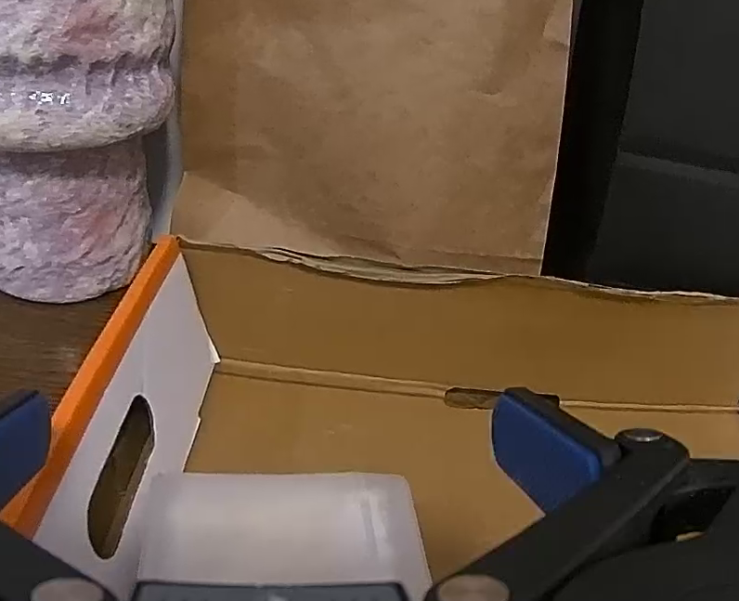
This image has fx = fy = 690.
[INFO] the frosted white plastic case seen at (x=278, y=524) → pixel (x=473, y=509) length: 10 centimeters
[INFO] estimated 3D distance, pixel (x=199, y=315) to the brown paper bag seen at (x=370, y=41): 16 centimeters
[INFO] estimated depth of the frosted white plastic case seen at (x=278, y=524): 20 centimeters
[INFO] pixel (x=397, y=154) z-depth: 34 centimeters
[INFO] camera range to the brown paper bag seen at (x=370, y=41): 32 centimeters
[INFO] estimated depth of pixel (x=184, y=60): 35 centimeters
